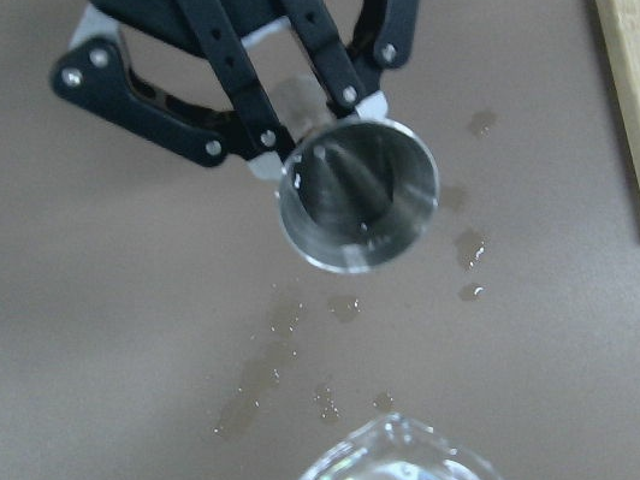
What's the depth to the spot at (4, 36)?
[A] 7 inches
[B] 14 inches

[B] 14 inches

The spot at (349, 446) — depth?
[A] 10 inches
[B] 14 inches

[B] 14 inches

Estimate depth: the spot at (191, 444).
[A] 34 inches
[B] 22 inches
[C] 14 inches

[C] 14 inches

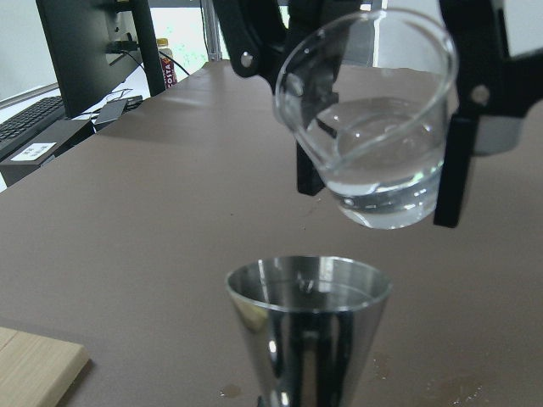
What's the depth to the spot at (136, 385)?
[A] 24 inches
[B] 12 inches

[B] 12 inches

The spot at (406, 388) — depth?
[A] 6 inches
[B] 21 inches
[C] 40 inches
[D] 11 inches

[D] 11 inches

Estimate depth: the spot at (235, 295).
[A] 1 inch
[B] 2 inches
[C] 4 inches
[D] 8 inches

[C] 4 inches

